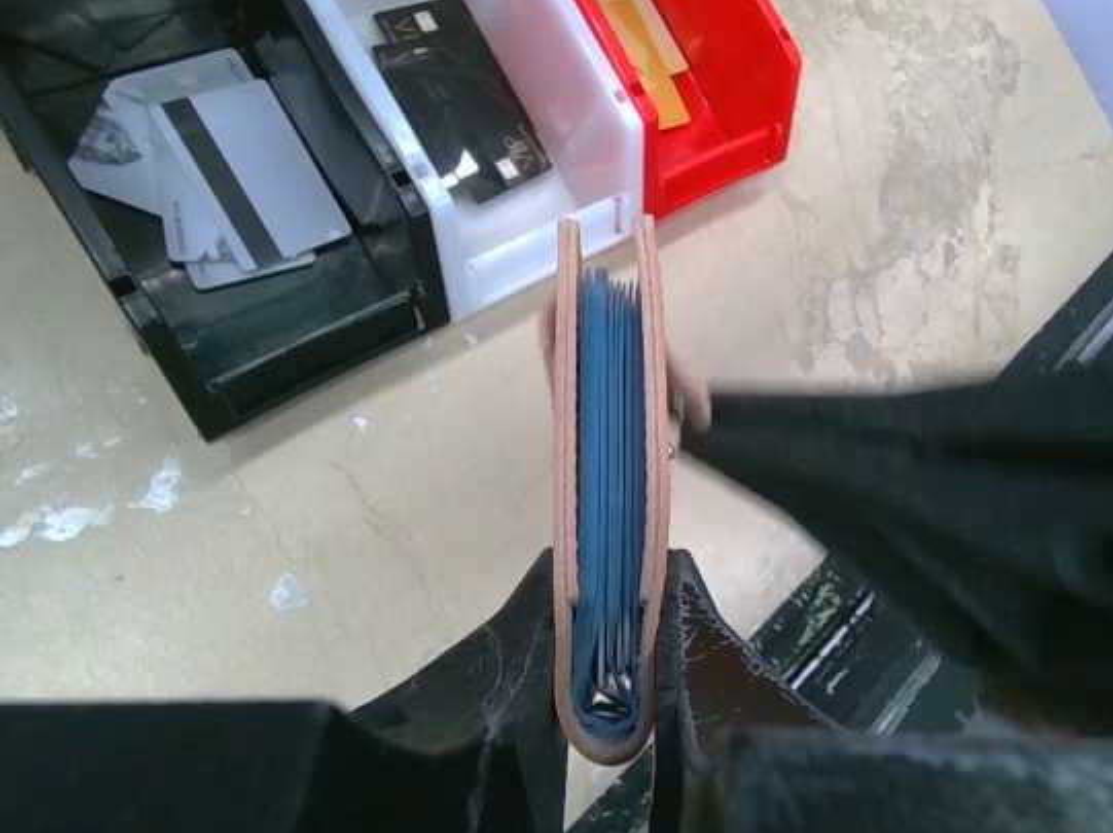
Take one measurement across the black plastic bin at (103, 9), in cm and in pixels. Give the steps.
True size ~ 11.9 cm
Edges: (75, 226), (340, 69)
Size in pixels = sqrt((340 - 75)**2 + (226 - 69)**2) = 308 px
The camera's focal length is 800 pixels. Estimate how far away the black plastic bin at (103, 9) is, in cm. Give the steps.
Distance from the camera = focal length * true size / size in pixels = 800 * 11.9 / 308 = 30.9 cm
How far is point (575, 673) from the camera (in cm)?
8.7
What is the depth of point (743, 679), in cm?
8.6
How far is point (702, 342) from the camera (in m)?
0.49
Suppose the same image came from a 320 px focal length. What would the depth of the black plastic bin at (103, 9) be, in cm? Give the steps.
Distance from the camera = focal length * true size / size in pixels = 320 * 11.9 / 308 = 12.4 cm
